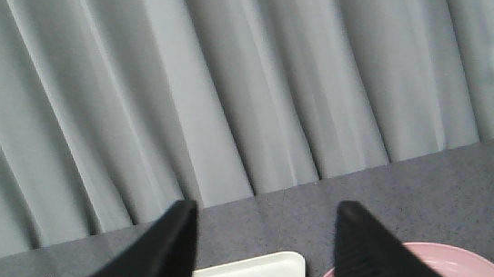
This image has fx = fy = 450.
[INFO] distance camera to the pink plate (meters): 0.465
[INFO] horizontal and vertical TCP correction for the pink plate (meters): 0.202 to the right and 0.236 down
